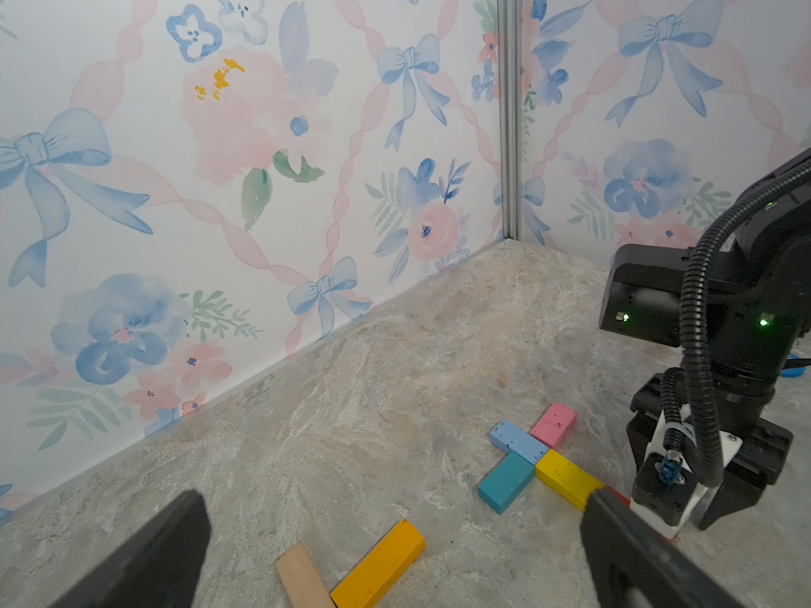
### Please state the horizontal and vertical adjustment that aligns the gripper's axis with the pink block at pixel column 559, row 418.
19cm to the right and 25cm down.

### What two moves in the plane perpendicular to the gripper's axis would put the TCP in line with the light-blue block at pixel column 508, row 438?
13cm to the right and 26cm down.

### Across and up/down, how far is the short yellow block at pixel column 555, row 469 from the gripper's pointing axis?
16cm to the right and 26cm down.

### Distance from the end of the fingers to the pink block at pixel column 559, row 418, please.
42cm.

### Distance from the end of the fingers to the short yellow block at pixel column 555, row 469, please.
38cm.

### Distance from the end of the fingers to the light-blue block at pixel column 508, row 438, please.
39cm.

